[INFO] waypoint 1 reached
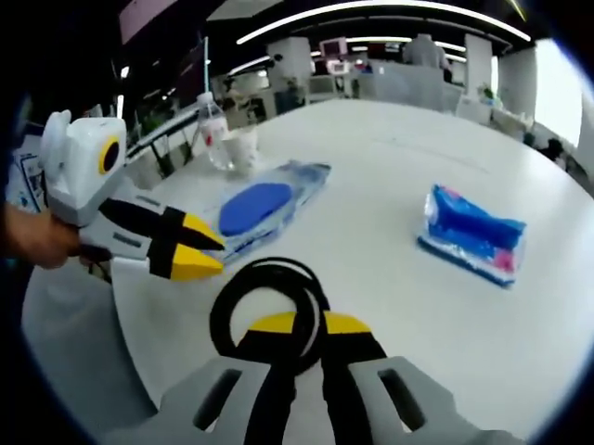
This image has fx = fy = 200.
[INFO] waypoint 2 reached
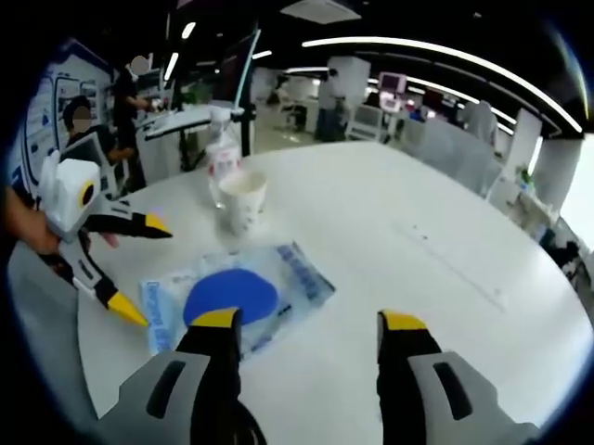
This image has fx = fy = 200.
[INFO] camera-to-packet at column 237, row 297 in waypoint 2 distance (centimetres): 19.6
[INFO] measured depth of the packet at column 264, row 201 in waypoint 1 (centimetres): 25.7
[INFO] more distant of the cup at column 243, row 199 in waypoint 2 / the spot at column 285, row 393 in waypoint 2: cup at column 243, row 199 in waypoint 2
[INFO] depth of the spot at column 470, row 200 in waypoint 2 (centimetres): 51.9
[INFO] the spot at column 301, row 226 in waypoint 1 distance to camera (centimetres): 22.8
